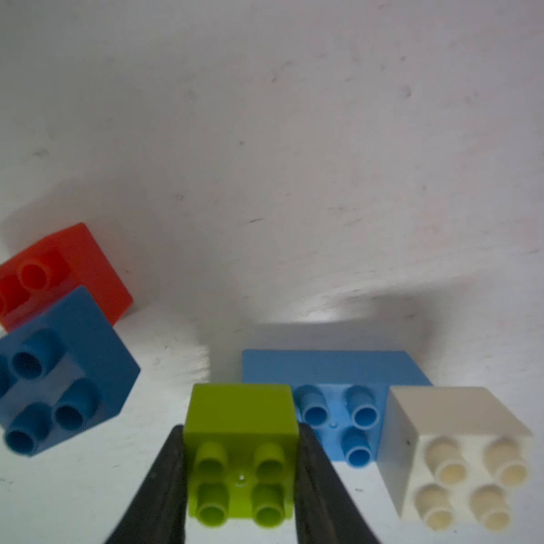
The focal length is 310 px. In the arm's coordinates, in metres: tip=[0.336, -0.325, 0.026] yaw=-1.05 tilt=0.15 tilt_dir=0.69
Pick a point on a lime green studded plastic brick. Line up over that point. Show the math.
Lime green studded plastic brick: at (241, 414)
Where the gripper would land: (244, 441)
Error right in the picture ≈ -0.001 m
Error up in the picture ≈ 0.014 m
Picture right, in the arm's axes = (cos(yaw), sin(yaw)) = (cos(-1.05), sin(-1.05)) = (0.498, -0.867)
Picture up, in the arm's axes = (-sin(yaw), cos(yaw)) = (0.867, 0.498)
Move = error right · picture right + error up · picture up = -0.001 · (0.498, -0.867) + 0.014 · (0.867, 0.498) = (0.012, 0.008) m
New position = tip + move = (0.336, -0.325) + (0.012, 0.008) = (0.348, -0.317) m
Length of the move = √(0.012² + 0.008²) = 0.014 m
Already lined up (within 0.02 m)? 0.014 < 0.02, so yes
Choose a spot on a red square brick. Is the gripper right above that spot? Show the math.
Red square brick: at (83, 264)
Where the gripper would land: (244, 441)
Error right in the picture ≈ -0.048 m
Error up in the picture ≈ 0.052 m
Picture right, in the arm's axes = (cos(yaw), sin(yaw)) = (cos(-1.05), sin(-1.05)) = (0.498, -0.867)
Picture up, in the arm's axes = (-sin(yaw), cos(yaw)) = (0.867, 0.498)
Move = error right · picture right + error up · picture up = -0.048 · (0.498, -0.867) + 0.052 · (0.867, 0.498) = (0.021, 0.068) m
New position = tip + move = (0.336, -0.325) + (0.021, 0.068) = (0.357, -0.257) m
Length of the move = √(0.021² + 0.068²) = 0.071 m
Lined up (within 0.02 m)? 0.071 ≥ 0.02, so no
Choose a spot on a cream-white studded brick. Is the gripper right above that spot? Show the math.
Cream-white studded brick: at (458, 452)
Where the gripper would land: (244, 441)
Error right in the picture ≈ 0.056 m
Error up in the picture ≈ 0.011 m, ignoring height (the point only appears below the landing spot because of the viewpoint)
Picture right, in the arm's axes = (cos(yaw), sin(yaw)) = (cos(-1.05), sin(-1.05)) = (0.498, -0.867)
Picture up, in the arm's axes = (-sin(yaw), cos(yaw)) = (0.867, 0.498)
Move = error right · picture right + error up · picture up = 0.056 · (0.498, -0.867) + 0.011 · (0.867, 0.498) = (0.037, -0.043) m
New position = tip + move = (0.336, -0.325) + (0.037, -0.043) = (0.373, -0.368) m
Length of the move = √(0.037² + (-0.043)²) = 0.057 m
Lined up (within 0.02 m)? 0.057 ≥ 0.02, so no
